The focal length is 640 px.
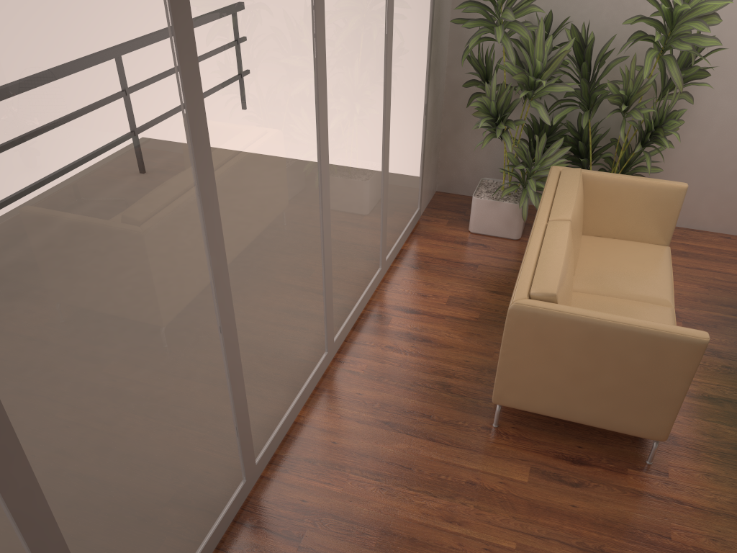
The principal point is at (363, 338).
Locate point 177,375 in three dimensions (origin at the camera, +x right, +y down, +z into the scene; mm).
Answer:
(-647, 129, 2204)

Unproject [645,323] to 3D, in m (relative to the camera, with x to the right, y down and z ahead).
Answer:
(1.25, -0.06, 2.82)

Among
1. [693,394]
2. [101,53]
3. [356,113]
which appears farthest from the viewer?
[693,394]

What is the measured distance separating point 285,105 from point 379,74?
125 cm

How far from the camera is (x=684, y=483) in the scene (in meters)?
3.12

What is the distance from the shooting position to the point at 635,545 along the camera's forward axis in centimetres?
283

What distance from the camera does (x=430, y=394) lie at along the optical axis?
362cm

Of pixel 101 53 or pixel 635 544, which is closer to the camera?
pixel 101 53

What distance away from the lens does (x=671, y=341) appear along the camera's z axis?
278cm

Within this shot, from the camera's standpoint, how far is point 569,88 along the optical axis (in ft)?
13.5

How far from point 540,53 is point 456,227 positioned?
151cm

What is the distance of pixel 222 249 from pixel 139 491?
2.91ft

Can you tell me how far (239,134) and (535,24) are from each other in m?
3.48

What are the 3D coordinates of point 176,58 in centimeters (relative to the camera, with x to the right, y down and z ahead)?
(-54, -81, 184)

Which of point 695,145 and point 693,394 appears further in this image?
point 695,145

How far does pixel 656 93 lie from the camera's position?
4480 mm

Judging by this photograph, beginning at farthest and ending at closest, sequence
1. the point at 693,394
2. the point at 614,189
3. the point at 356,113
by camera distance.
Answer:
the point at 614,189
the point at 693,394
the point at 356,113

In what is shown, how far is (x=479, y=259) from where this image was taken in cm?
484

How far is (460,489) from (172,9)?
7.65ft

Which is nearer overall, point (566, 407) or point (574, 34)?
point (566, 407)

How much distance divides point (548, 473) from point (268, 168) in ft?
6.47

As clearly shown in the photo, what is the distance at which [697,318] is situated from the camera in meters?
4.24

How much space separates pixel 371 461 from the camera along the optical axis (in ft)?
10.6
